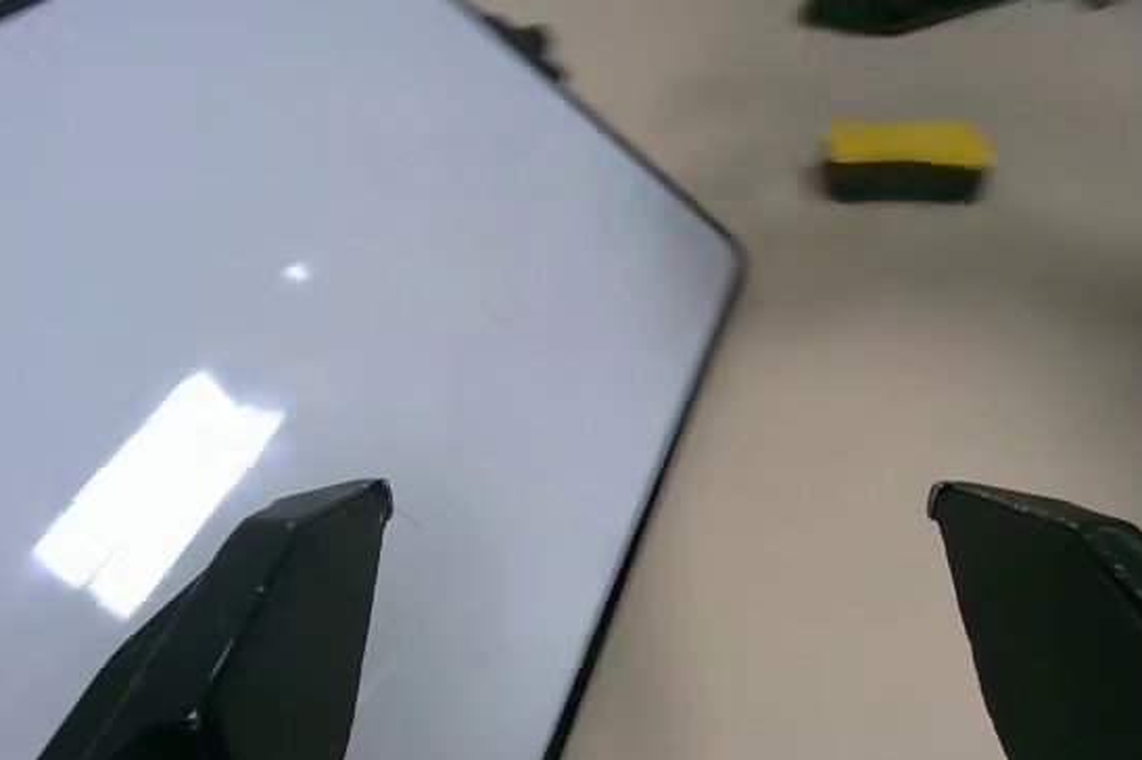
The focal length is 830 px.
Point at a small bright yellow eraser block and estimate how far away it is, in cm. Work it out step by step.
Pixel: (859, 140)
Endpoints: (825, 140), (988, 146)
Size in the image = sqrt((988 - 825)**2 + (146 - 140)**2) = 163 px
Actual size ~ 7.3 cm
Distance = focal length * actual size / size in the image = 830 * 7.3 / 163 = 37.2 cm
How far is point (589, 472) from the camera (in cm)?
27.0
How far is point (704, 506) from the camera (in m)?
0.27
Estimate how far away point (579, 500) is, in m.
0.26
